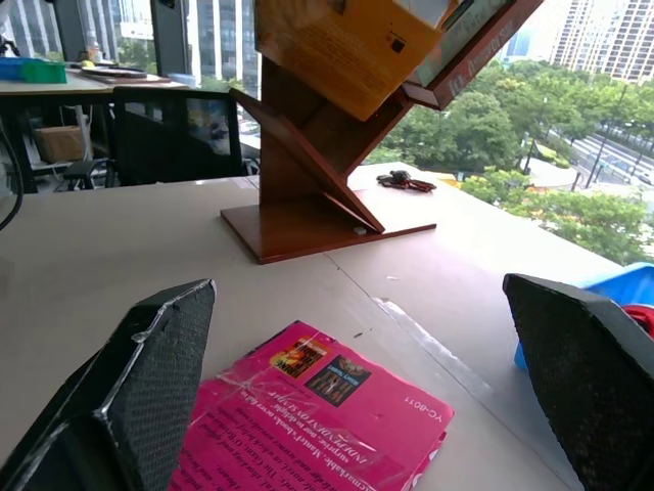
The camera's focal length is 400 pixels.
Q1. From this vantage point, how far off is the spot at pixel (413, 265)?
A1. 52.3 cm

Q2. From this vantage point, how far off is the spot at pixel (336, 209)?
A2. 66.2 cm

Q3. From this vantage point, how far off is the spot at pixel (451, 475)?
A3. 25.9 cm

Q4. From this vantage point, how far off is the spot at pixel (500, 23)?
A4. 45.4 cm

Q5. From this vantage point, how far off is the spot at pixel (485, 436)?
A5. 28.9 cm

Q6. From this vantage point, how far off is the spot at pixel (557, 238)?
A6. 64.8 cm

